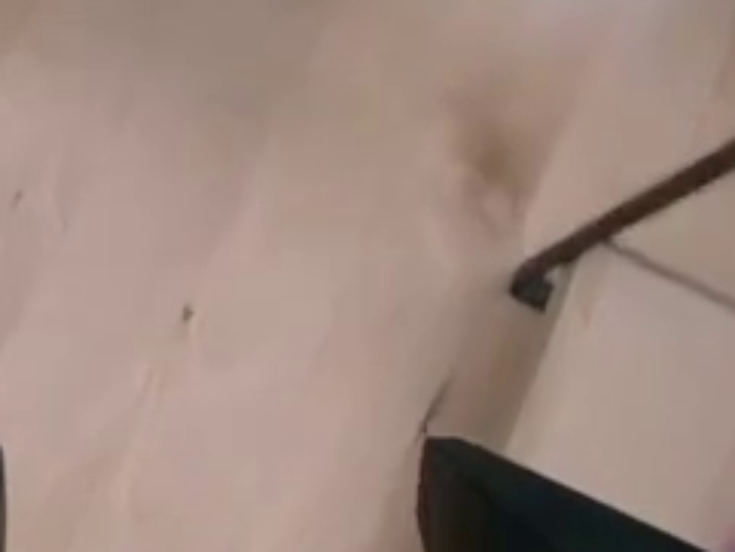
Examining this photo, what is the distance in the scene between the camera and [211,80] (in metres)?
0.351

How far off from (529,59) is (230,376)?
0.164 metres

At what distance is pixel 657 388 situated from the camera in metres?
0.321

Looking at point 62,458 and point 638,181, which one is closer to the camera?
point 62,458

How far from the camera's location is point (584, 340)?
12.53 inches

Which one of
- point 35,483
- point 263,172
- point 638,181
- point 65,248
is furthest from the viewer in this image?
point 638,181

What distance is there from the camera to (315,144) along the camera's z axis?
1.171 feet

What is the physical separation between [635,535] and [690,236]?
31.8 cm

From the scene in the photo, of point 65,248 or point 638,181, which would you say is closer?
point 65,248

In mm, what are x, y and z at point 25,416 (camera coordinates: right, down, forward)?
(-109, 45, 303)

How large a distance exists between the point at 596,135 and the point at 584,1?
2.10 inches

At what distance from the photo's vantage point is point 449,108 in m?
0.376

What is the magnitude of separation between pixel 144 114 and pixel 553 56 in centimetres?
15.3

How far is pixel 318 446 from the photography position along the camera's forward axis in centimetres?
33.0

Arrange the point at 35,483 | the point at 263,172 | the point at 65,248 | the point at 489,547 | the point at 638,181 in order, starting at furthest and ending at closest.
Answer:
the point at 638,181
the point at 263,172
the point at 65,248
the point at 35,483
the point at 489,547

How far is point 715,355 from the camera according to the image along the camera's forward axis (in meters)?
0.329

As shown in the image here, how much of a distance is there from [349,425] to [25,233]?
0.411 feet

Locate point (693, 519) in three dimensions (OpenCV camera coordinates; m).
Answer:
(0.092, 0.071, 0.313)

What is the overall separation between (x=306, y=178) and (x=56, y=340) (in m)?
0.104

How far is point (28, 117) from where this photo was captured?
32.9 cm

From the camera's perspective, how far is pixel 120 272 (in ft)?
1.064

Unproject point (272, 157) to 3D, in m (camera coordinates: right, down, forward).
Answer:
(-0.034, -0.041, 0.351)

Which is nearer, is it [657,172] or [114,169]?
[114,169]
